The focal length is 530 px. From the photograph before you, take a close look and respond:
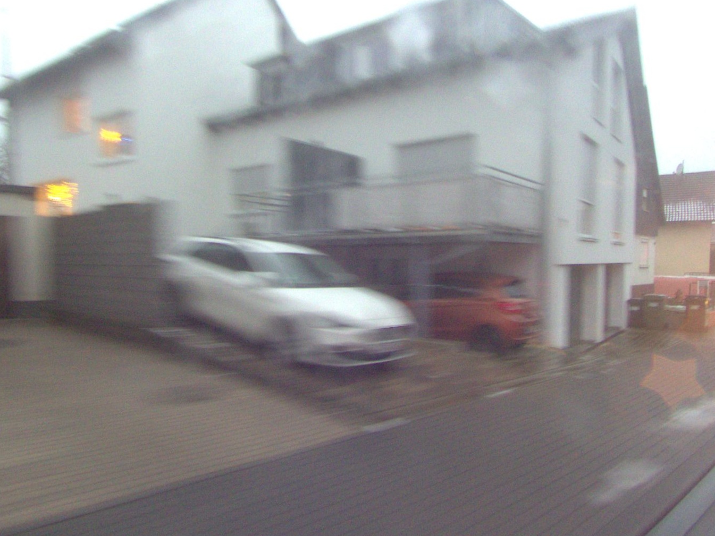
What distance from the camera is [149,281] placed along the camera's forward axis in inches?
329

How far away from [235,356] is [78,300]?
5.23m

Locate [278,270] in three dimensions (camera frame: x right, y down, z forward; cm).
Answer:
(-129, 4, 847)

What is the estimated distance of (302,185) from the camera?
36.0 ft

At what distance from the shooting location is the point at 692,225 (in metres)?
44.5

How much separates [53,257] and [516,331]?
9.68 metres

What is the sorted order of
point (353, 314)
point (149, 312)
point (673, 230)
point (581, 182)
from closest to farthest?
point (353, 314) → point (149, 312) → point (581, 182) → point (673, 230)

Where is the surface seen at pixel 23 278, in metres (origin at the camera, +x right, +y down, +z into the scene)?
(-7.27, 0.21, 10.92)

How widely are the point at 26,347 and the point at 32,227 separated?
4.26 meters

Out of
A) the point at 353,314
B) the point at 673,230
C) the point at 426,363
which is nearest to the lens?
the point at 353,314

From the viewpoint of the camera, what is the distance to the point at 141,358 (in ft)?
23.8

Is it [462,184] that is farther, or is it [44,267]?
[44,267]

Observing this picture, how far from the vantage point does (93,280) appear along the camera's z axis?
978 centimetres

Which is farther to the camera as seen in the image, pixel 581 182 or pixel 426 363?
pixel 581 182

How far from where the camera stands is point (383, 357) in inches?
260

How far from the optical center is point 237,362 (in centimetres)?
649

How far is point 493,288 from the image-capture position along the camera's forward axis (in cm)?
964

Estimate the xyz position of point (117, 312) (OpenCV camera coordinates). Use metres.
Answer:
(-4.30, 0.77, 9.11)

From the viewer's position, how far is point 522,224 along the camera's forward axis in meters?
9.89

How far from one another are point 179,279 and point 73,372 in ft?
8.33

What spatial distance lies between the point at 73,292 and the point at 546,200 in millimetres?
9844

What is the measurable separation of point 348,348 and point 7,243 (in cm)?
864
